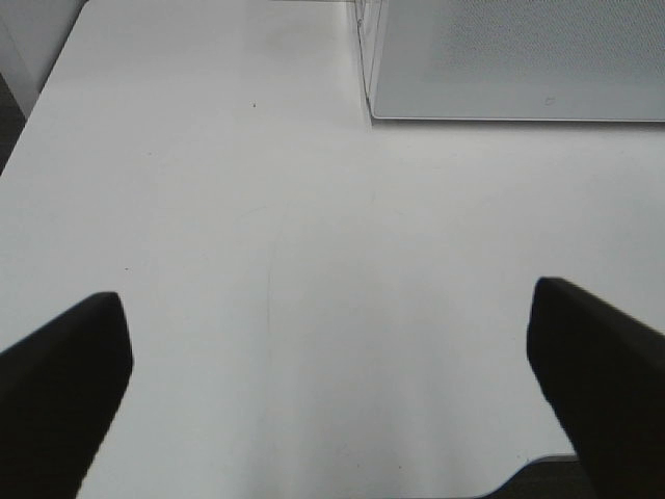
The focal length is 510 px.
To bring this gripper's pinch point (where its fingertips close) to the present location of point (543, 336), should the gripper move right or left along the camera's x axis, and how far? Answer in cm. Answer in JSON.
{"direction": "right", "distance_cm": 4.8}

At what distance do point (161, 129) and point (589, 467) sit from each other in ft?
1.653

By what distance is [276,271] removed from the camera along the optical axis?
1.397 feet

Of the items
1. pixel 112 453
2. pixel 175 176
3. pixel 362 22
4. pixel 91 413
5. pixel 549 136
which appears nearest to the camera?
pixel 91 413

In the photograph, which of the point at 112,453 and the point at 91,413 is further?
the point at 112,453

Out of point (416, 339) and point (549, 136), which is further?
point (549, 136)

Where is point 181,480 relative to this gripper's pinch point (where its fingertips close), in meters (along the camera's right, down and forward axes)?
(-0.094, 0.128, 0.205)

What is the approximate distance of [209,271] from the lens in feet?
1.388

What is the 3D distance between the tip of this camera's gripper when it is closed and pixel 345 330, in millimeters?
279

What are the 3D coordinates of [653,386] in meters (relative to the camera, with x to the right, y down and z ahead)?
(0.051, 0.025, 0.081)

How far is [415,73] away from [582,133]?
0.204 meters

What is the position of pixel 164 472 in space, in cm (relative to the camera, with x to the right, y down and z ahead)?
(-10.5, 15.6, 32.8)

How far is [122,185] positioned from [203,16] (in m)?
0.300

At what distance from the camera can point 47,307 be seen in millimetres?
397

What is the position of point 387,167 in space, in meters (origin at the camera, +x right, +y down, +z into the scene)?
(0.056, -0.058, 0.508)

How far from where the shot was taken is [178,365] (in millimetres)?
372

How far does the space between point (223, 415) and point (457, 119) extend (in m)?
0.370

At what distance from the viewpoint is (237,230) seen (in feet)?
1.480

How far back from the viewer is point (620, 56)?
0.483m

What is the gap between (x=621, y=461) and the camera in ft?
0.296

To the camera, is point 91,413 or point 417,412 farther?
point 417,412

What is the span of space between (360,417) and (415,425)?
3.8 centimetres

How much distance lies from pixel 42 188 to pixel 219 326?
22.4 cm

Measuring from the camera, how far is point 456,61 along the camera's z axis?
48.2 centimetres

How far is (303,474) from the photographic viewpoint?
0.330 meters

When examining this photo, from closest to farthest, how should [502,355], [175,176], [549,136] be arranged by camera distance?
[502,355]
[175,176]
[549,136]

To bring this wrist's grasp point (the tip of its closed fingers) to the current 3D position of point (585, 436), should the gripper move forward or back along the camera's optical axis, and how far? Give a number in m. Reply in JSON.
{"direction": "back", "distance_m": 0.019}
